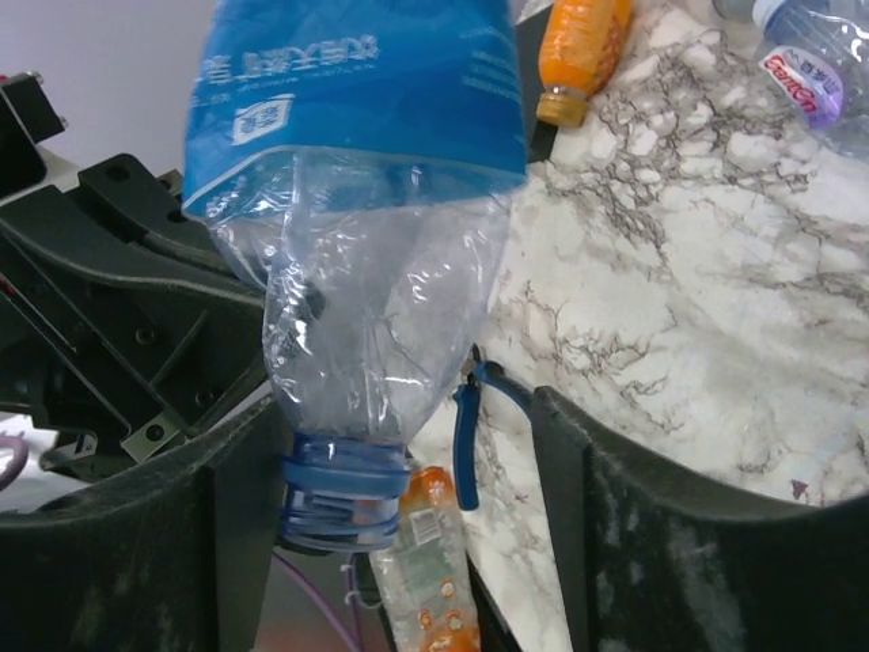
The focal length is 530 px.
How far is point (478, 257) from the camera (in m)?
0.13
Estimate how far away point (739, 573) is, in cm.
5.2
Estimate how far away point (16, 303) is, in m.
0.18
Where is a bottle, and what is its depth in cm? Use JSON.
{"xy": [587, 30], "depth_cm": 42.7}
